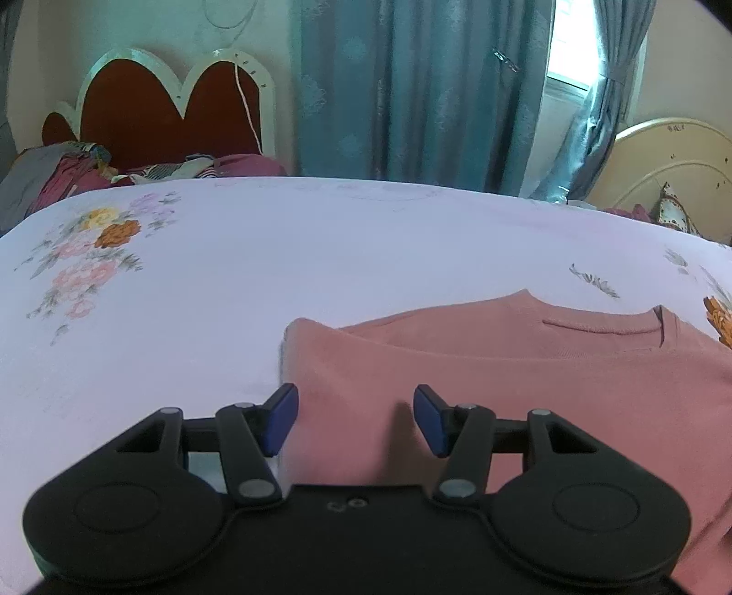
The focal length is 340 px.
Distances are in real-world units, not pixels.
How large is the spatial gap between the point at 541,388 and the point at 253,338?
18.4cm

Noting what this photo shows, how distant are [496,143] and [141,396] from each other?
1219 millimetres

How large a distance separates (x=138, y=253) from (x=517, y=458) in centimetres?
35.0

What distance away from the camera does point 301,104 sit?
101.1cm

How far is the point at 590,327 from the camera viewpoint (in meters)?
0.227

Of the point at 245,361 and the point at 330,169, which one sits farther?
the point at 330,169

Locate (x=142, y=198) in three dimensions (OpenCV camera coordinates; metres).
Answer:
(-0.288, -0.150, 0.377)

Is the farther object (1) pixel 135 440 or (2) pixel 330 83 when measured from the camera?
(2) pixel 330 83

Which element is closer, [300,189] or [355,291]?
[355,291]

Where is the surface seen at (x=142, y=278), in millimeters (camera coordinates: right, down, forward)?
(-186, -27, 254)

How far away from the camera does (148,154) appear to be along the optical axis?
3.743 feet

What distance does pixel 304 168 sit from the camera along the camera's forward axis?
1.171 metres

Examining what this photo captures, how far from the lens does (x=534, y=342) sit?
0.694 feet

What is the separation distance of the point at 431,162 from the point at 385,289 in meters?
1.029

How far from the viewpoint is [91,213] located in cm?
35.0

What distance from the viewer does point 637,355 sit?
0.200 metres

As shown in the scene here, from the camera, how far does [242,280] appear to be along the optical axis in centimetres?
25.6

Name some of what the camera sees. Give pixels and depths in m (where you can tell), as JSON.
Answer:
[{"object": "red heart-shaped headboard", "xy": [169, 110], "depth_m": 1.037}, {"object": "small pink sweater", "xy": [526, 380], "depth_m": 0.187}, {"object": "cream headboard", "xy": [673, 156]}, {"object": "flowered white bedsheet", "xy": [229, 284], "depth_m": 0.253}]
